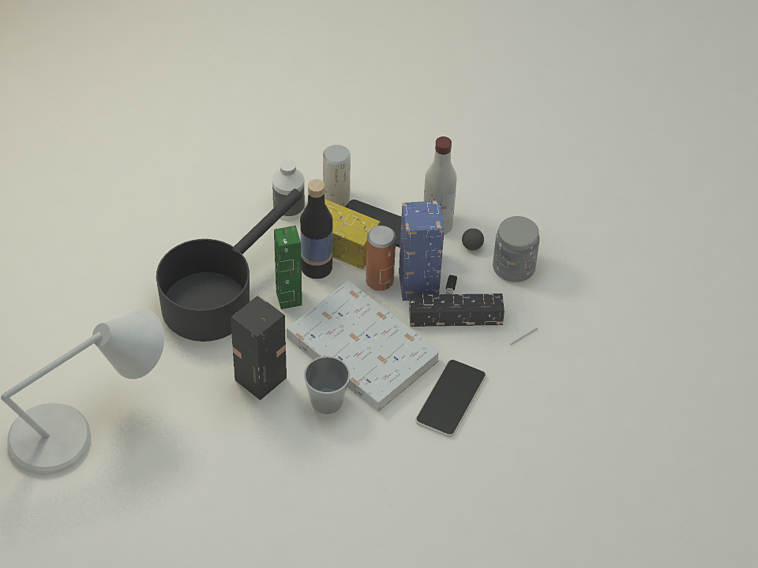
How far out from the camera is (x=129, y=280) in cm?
328.3

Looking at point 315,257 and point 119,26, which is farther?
point 119,26

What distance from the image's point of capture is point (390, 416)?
3102 millimetres

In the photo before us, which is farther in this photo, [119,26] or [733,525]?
[119,26]

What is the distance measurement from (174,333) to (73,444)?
30.2 cm

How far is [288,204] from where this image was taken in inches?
128.26

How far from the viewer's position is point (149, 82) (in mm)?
3616

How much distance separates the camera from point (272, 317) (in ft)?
9.837

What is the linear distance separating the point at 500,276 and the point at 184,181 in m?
0.661

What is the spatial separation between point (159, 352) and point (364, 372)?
1.269 feet

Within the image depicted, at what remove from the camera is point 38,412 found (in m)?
3.066

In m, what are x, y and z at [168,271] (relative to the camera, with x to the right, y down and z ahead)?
(-0.391, -0.023, 3.235)

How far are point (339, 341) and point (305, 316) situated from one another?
0.272ft

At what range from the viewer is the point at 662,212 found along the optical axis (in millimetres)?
3422

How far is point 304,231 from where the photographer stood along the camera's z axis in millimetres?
3203

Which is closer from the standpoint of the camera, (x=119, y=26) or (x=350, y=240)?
(x=350, y=240)

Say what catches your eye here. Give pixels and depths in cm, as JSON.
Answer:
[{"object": "can", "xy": [336, 174], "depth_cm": 332.6}, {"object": "USB stick", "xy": [451, 284], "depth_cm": 328.5}]

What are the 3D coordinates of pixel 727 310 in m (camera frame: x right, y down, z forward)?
(0.655, 0.050, 3.271)
